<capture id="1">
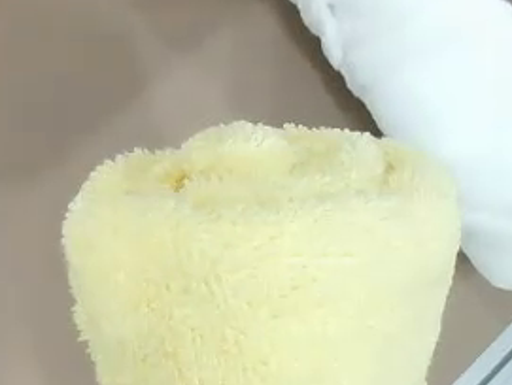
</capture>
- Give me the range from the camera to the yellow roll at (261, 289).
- Maybe 9cm.
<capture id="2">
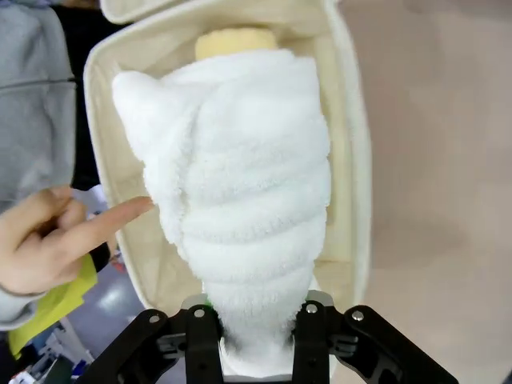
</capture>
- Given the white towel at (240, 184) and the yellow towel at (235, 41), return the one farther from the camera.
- The yellow towel, I'd say.
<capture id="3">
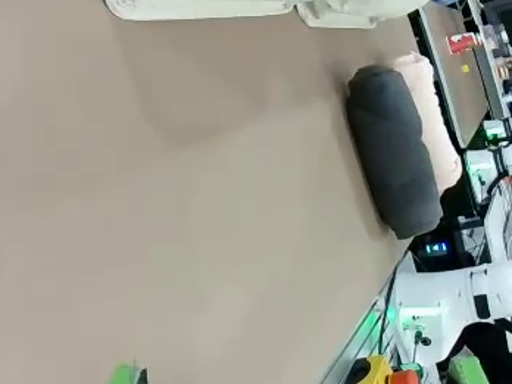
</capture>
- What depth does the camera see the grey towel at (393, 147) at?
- I'd say 60cm.
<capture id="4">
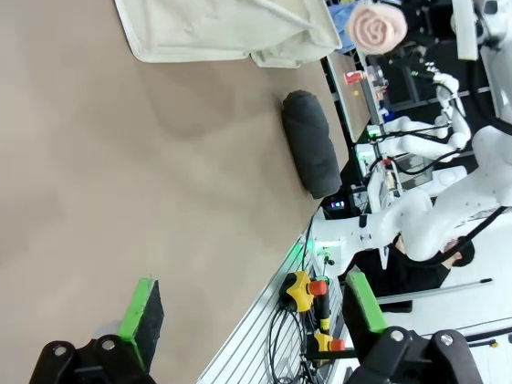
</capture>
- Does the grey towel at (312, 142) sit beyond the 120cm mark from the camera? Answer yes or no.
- No
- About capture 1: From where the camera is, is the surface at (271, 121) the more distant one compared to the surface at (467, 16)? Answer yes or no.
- Yes
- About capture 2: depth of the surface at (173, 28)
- The camera is 21cm from the surface at (173, 28).
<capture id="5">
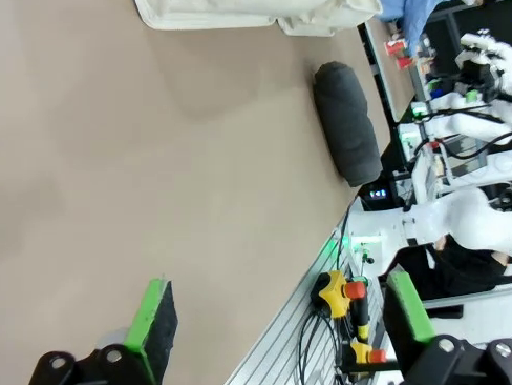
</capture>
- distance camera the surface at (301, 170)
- Depth: 53cm.
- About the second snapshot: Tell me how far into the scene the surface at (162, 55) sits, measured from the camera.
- Close to 26cm.
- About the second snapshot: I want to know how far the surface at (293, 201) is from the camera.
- 9cm, roughly.
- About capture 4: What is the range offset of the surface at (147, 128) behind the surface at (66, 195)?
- Around 9cm deeper.
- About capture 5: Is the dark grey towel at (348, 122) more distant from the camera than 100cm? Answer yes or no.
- No
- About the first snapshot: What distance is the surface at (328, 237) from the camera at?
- 9cm or so.
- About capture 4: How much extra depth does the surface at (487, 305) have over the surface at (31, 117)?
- 245cm more distance.
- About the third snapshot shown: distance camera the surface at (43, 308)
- Estimated at 24cm.
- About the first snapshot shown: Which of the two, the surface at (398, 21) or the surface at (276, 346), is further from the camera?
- The surface at (398, 21) is farther.
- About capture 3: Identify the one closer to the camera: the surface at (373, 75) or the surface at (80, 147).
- The surface at (80, 147) is nearer.
